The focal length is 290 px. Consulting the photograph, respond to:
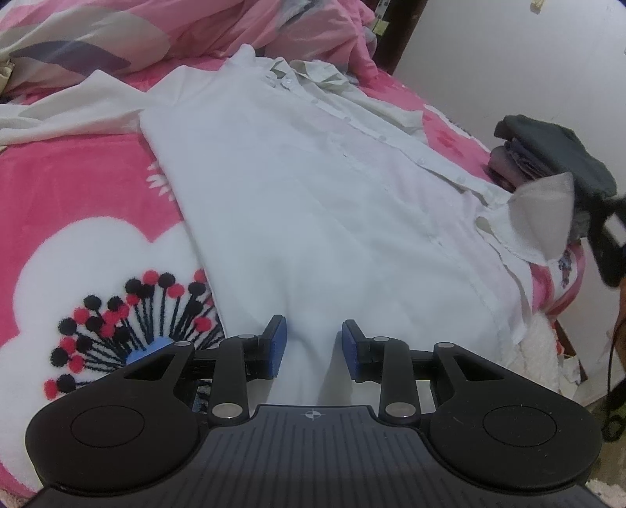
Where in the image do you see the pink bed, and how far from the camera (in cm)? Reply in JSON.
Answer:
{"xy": [78, 184], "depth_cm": 17.4}

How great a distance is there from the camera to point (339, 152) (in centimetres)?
31.2

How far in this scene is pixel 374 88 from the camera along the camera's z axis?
66.1cm

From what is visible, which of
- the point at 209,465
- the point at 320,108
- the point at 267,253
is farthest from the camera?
the point at 320,108

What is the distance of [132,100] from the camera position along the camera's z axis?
24.2 centimetres

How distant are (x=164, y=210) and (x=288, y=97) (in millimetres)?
319

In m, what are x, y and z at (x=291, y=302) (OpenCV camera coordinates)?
(-0.013, 0.025, 0.166)

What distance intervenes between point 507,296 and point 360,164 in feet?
0.681

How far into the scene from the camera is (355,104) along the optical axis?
0.436 metres

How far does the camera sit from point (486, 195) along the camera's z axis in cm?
35.3

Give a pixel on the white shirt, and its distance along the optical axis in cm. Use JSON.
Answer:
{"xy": [297, 186], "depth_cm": 24.0}

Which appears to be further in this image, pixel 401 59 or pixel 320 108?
pixel 401 59

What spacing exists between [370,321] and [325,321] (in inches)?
1.17

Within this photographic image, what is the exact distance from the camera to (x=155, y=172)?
0.213 m

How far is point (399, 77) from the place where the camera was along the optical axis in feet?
5.629

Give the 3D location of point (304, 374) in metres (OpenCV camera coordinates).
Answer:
(-0.005, 0.060, 0.143)

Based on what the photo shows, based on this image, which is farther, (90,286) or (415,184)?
(415,184)

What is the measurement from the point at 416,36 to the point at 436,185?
1891 millimetres

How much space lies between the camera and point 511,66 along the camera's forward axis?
0.987 m
